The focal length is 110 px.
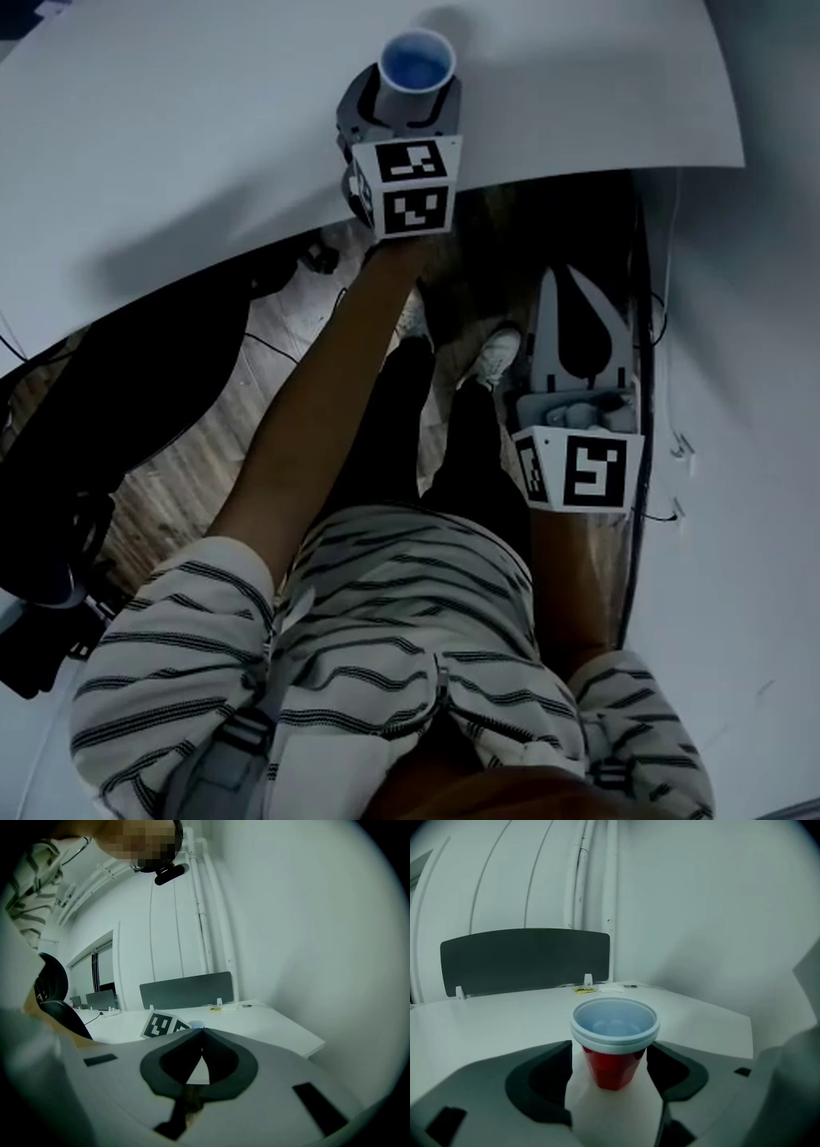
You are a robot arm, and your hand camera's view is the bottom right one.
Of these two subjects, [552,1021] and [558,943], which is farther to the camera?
[558,943]

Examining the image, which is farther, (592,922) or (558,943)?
(592,922)

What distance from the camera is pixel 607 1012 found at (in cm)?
9.9

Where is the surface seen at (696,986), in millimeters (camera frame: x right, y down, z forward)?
(379, 10, 448)

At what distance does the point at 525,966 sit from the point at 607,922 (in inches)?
17.20

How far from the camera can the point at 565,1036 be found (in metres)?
0.168

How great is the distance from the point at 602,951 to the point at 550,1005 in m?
0.338

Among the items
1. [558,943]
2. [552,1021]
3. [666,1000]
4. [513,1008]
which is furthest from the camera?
[558,943]

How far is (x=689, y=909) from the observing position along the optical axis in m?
0.425

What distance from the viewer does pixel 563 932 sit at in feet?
1.332

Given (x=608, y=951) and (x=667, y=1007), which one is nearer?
(x=667, y=1007)

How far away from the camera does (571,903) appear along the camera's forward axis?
42.9cm

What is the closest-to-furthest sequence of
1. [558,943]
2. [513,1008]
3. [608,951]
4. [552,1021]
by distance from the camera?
[552,1021] < [513,1008] < [558,943] < [608,951]

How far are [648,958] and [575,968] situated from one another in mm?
438

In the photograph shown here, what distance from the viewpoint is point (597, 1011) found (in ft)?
0.317

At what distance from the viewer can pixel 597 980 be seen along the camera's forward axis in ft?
1.761

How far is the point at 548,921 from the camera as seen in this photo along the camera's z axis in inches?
18.27

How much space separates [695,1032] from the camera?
177 millimetres

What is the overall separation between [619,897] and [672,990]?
690 mm

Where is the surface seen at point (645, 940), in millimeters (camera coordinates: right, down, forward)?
(197, -276, 668)

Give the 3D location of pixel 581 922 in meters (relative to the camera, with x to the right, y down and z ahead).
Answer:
(-0.168, -0.309, 0.502)

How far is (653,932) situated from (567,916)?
480mm

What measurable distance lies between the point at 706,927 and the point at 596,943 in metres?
0.505
